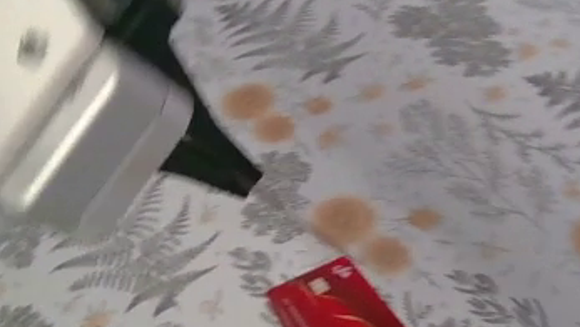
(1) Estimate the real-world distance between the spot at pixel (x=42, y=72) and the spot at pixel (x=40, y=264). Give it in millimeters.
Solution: 371 mm
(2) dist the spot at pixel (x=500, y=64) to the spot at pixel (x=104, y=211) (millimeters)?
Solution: 457 mm
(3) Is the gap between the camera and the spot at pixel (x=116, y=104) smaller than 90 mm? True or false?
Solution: False
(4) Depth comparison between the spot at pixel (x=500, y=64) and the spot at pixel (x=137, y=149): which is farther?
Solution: The spot at pixel (x=500, y=64)
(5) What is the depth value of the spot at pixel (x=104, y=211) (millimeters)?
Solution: 165 mm
